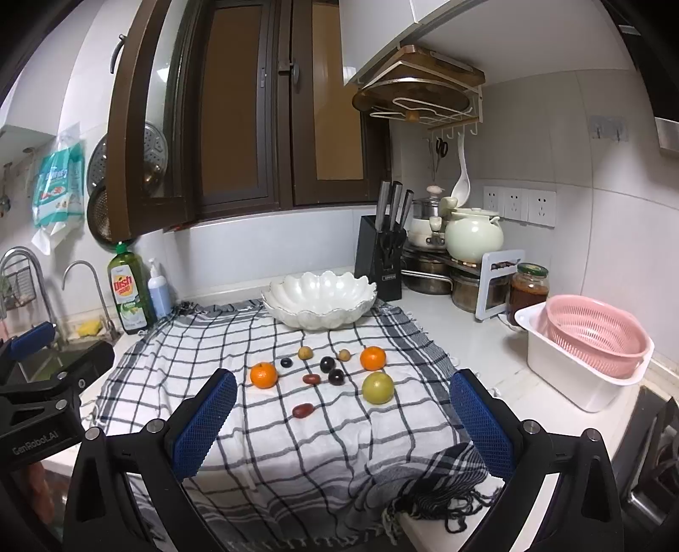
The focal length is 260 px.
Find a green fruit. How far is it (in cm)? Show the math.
Position in the image: (378, 386)
Endpoints: (361, 388), (394, 388)
Size in pixels = 394 − 361 = 33 px
Physical size ≈ 4.6 cm
Depth = focal length × physical size ÷ size in pixels = 260 × 4.6 ÷ 33 = 36.2 cm
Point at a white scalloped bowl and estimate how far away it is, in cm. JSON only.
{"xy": [326, 301], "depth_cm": 71.1}
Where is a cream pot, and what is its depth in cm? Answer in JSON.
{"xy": [472, 230], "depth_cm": 53.7}
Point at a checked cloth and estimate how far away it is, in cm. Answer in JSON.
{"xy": [279, 480], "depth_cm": 26.3}
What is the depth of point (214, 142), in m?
0.697
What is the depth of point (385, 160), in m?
0.835
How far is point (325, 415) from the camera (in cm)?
33.8
